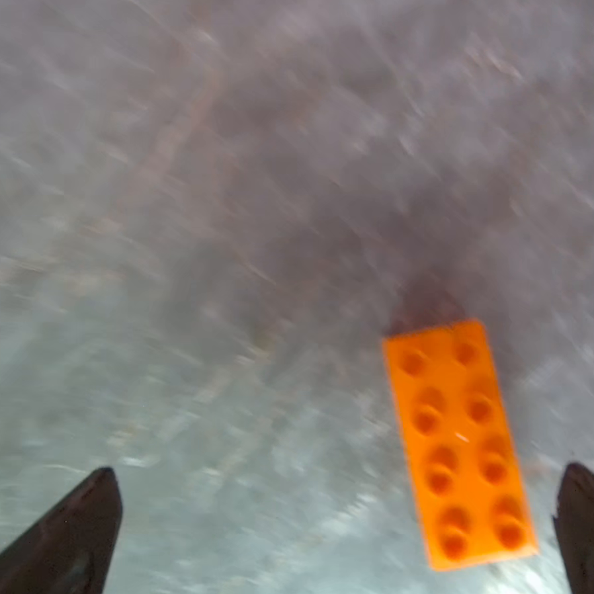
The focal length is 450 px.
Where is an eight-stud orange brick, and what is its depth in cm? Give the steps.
Position in the image: (460, 453)
Endpoints: (407, 458), (510, 434)
Size in pixels = sqrt((510 - 407)^2 + (458 - 434)^2) = 106 px
Physical size: about 3.1 cm
Distance = focal length * physical size / size in pixels = 450 * 3.1 / 106 = 13.2 cm
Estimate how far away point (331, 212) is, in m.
0.17
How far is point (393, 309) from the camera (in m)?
0.16
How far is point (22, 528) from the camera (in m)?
0.16
